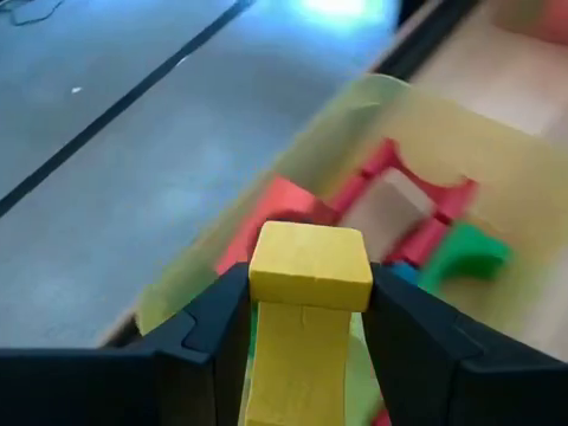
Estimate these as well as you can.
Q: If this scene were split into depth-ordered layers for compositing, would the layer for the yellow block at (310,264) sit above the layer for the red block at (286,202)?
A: yes
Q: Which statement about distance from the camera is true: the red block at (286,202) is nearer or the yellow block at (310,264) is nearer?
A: the yellow block is nearer
